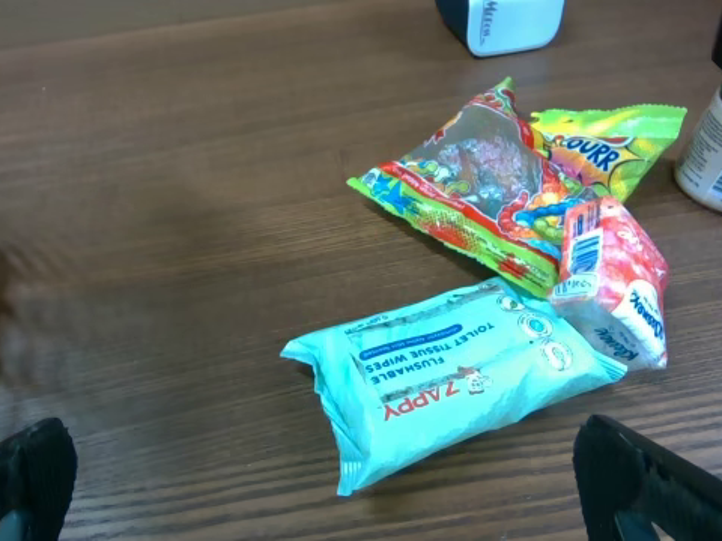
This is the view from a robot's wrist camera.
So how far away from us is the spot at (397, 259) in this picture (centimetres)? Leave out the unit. 29.6
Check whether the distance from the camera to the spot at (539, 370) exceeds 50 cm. Nope.
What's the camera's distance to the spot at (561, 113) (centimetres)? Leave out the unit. 34.4
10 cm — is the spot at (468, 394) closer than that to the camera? Nope.
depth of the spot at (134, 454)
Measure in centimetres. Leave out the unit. 22.0
